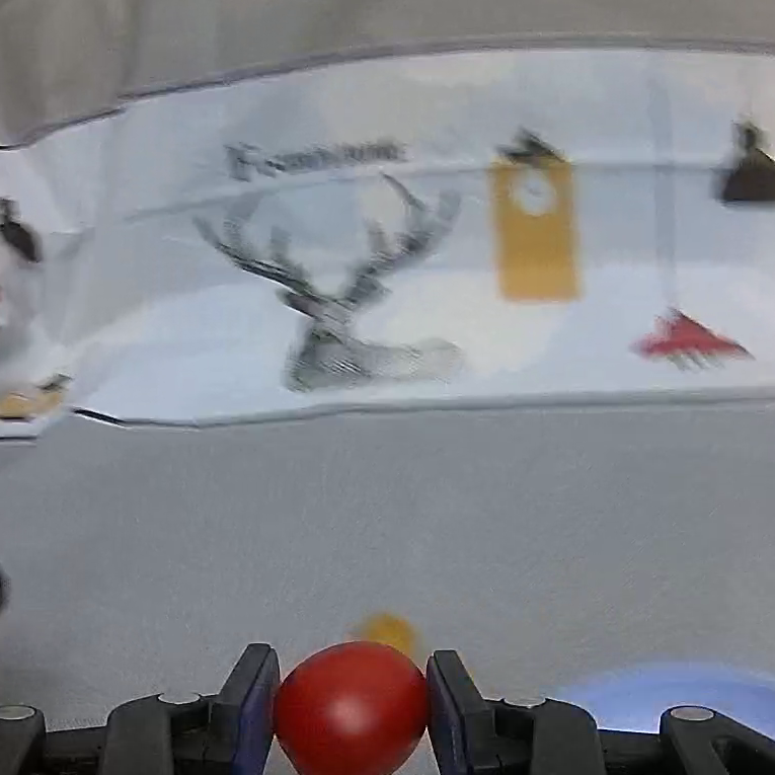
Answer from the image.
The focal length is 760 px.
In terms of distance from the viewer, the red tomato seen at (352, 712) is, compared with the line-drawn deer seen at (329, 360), closer.
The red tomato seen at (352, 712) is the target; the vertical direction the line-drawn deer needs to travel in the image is down.
